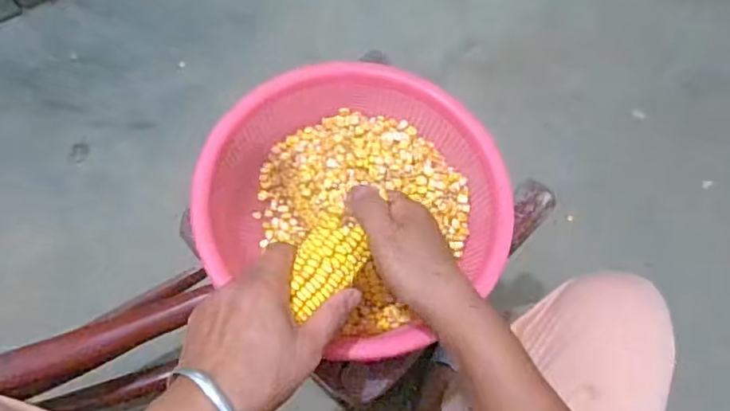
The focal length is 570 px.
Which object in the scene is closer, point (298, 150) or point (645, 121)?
point (298, 150)

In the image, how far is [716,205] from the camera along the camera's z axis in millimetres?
997

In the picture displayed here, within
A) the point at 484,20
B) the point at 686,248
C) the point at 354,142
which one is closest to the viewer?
the point at 354,142

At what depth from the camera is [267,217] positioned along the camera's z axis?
0.576 metres

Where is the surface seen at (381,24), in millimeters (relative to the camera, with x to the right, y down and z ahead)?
(33, -368, 1156)

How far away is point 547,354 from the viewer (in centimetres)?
50.3

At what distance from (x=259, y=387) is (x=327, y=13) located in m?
0.943

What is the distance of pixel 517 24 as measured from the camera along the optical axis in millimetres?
1147

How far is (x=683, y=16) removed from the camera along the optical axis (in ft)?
3.690

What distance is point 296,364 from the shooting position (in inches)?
14.53

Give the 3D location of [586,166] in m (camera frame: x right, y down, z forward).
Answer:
(0.419, -0.075, 1.076)

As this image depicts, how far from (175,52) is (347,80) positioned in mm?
662

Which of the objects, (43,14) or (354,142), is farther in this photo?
(43,14)

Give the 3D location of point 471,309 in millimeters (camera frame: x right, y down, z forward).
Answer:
(72, 70, 384)

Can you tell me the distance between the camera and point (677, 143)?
3.398 feet

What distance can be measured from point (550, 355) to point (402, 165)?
22.2 cm

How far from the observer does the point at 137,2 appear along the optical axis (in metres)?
1.109

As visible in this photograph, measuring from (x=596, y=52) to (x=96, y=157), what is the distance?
96.6cm

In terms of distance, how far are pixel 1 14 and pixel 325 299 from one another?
1028 millimetres

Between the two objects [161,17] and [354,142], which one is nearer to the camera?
[354,142]

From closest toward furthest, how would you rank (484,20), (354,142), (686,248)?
1. (354,142)
2. (686,248)
3. (484,20)

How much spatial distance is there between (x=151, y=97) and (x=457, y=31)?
0.607 m

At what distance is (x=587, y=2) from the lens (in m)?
1.173
